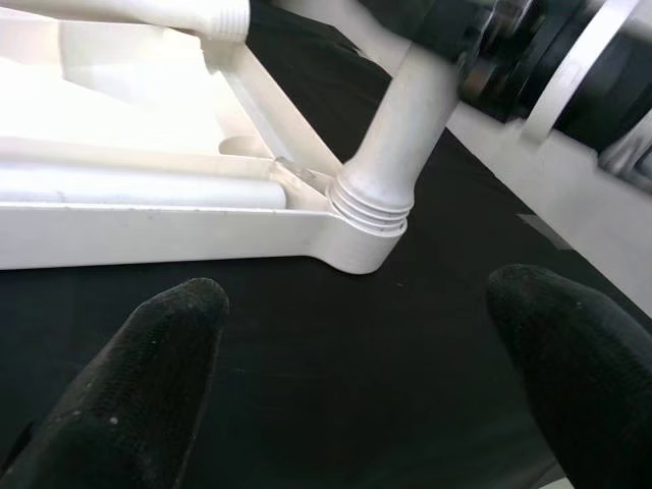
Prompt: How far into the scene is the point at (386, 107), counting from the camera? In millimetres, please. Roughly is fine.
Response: About 214 millimetres

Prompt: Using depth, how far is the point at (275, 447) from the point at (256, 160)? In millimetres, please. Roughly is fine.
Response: About 158 millimetres

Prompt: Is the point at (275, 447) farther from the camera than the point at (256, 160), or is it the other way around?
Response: The point at (256, 160)

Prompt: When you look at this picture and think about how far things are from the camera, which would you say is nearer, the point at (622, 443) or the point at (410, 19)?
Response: The point at (622, 443)

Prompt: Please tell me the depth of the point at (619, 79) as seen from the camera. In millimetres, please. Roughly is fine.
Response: About 153 millimetres

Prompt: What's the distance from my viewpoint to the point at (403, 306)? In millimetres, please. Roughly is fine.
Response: About 257 millimetres

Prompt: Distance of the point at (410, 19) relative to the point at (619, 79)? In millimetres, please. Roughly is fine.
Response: About 84 millimetres

